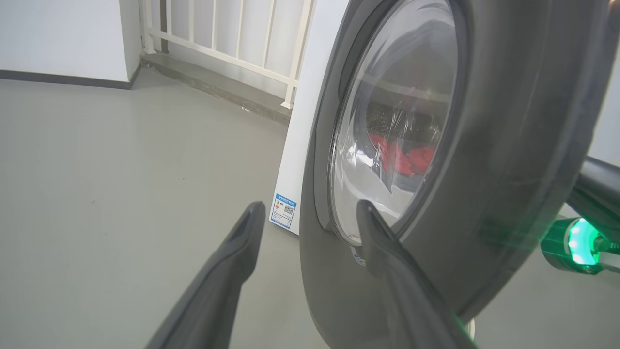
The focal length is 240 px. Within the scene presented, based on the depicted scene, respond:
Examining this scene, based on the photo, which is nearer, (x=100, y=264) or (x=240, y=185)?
(x=100, y=264)

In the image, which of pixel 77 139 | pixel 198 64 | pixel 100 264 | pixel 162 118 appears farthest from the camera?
pixel 198 64

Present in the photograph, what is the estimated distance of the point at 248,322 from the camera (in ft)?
1.738

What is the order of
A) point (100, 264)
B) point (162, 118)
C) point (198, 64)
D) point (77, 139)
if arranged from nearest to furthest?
point (100, 264), point (77, 139), point (162, 118), point (198, 64)

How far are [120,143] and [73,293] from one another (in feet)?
2.102

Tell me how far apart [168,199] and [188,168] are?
17.8cm

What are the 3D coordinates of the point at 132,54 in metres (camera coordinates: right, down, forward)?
(-1.006, -0.753, 1.292)

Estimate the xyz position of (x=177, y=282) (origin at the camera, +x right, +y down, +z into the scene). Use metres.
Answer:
(-0.318, 0.231, 0.558)

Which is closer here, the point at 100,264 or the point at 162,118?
the point at 100,264

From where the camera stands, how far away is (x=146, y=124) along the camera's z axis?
107.1cm

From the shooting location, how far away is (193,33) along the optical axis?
1.392 metres

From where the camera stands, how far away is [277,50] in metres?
1.315

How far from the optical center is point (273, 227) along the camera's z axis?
0.783m

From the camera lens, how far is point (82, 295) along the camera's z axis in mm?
480

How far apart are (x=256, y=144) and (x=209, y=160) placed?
267 millimetres

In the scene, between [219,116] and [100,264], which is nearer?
[100,264]

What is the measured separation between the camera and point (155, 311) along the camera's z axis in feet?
1.629

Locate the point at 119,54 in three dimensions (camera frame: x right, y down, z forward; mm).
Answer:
(-970, -677, 1151)

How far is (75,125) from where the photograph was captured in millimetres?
932

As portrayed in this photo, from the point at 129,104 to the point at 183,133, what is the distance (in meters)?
0.394

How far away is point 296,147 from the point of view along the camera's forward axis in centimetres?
60.0

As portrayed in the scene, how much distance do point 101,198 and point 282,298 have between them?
24.46 inches

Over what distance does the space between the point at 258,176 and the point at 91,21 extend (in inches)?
43.84
